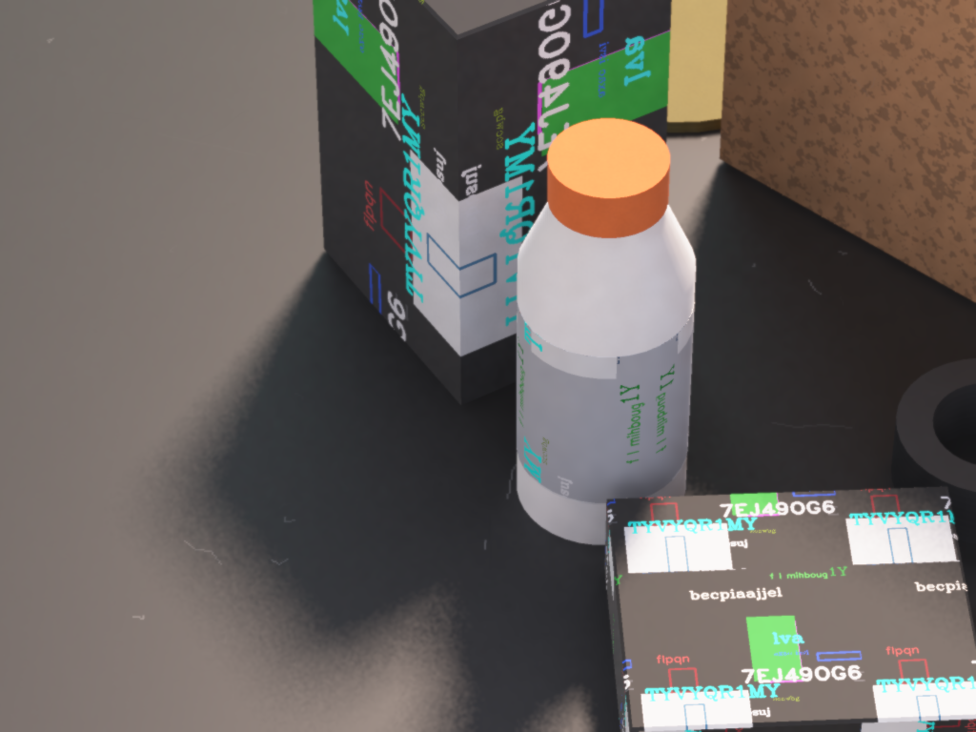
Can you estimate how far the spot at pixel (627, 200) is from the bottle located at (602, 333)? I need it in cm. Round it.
It's about 4 cm.

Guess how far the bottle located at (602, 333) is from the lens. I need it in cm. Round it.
Somewhere near 94 cm.

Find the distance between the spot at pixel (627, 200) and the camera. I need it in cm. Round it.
The spot at pixel (627, 200) sits about 92 cm away.

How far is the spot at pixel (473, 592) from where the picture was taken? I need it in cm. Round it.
Around 98 cm.

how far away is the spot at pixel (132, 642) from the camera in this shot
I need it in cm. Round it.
Depth: 96 cm.

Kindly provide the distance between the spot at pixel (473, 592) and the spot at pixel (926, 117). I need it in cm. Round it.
My estimate is 18 cm.

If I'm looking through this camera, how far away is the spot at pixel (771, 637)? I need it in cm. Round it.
Roughly 93 cm from the viewpoint.

